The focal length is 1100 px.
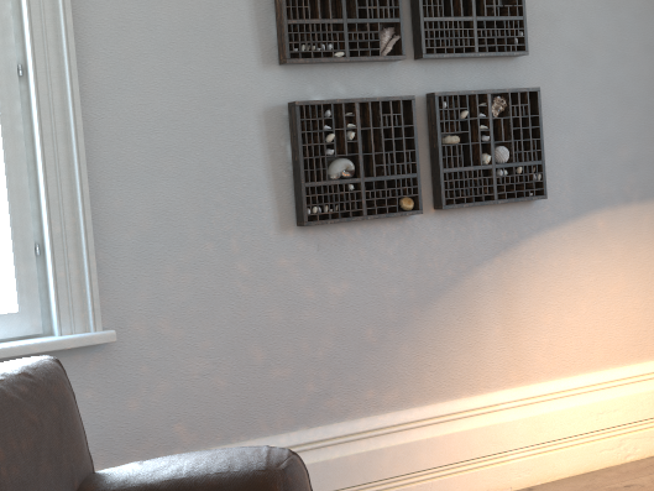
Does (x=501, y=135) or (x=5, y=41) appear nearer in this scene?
(x=5, y=41)

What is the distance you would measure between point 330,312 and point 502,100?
3.33ft

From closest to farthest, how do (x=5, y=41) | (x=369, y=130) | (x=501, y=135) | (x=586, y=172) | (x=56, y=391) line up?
1. (x=56, y=391)
2. (x=5, y=41)
3. (x=369, y=130)
4. (x=501, y=135)
5. (x=586, y=172)

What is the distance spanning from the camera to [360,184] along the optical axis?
3718 millimetres

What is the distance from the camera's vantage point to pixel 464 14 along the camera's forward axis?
3984 mm

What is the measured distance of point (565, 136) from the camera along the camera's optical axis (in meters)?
4.21

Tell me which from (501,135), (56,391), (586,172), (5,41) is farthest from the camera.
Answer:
(586,172)

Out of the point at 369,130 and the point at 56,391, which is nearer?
the point at 56,391

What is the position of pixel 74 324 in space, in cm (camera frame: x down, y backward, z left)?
(24, -329, 76)

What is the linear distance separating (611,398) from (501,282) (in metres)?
0.66

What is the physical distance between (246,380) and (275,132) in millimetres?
819

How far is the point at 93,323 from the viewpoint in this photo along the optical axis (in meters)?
3.30

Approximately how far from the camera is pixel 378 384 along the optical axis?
3.81 m

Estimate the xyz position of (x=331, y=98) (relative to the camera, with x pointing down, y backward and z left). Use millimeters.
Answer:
(-504, -3739, -16)

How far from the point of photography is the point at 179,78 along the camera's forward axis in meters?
3.48

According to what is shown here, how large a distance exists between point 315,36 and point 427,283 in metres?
0.96

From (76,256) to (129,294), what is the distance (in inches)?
8.3

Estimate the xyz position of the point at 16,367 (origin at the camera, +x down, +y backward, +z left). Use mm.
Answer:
(278, -2477, 705)

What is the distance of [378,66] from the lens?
12.6ft

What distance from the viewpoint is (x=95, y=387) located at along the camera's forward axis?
131 inches

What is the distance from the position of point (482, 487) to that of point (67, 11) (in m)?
2.17

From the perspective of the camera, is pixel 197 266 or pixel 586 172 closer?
pixel 197 266

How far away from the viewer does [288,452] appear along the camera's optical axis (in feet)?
8.26
